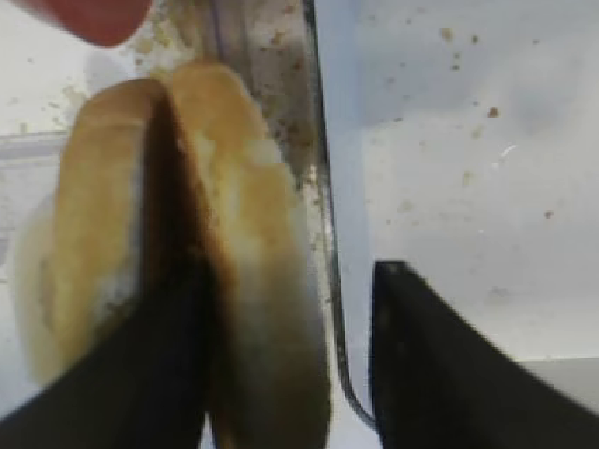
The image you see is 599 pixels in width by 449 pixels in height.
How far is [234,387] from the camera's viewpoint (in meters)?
0.107

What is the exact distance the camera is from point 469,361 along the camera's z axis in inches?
3.37

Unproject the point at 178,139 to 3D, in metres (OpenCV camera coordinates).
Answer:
(-0.021, -0.014, 0.116)

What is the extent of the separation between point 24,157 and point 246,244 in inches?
4.41

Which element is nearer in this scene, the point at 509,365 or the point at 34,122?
the point at 509,365

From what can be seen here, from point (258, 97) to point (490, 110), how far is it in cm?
6.0

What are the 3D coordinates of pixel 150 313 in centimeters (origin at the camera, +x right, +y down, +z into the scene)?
(-2.1, 1.2, 9.7)

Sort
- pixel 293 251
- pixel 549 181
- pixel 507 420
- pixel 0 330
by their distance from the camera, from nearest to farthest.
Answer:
pixel 507 420 < pixel 293 251 < pixel 549 181 < pixel 0 330

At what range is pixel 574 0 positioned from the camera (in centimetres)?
16.0

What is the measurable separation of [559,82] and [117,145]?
0.114 m

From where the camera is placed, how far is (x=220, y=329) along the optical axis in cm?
10.7

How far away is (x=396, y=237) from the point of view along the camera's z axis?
0.193 meters

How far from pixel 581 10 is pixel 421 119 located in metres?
0.045

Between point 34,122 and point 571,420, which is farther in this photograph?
point 34,122

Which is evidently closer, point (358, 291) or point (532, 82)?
point (532, 82)

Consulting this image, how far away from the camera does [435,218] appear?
190 mm

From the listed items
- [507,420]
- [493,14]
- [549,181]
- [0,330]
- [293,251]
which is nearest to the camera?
[507,420]

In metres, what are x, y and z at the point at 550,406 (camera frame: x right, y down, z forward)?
(0.026, 0.019, 0.076)

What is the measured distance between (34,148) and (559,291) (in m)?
0.152

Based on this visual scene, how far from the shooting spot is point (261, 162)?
0.351 feet

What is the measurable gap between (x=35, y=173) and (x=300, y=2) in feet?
0.288

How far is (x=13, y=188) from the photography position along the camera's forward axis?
19.3cm

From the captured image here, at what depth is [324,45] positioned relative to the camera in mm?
166
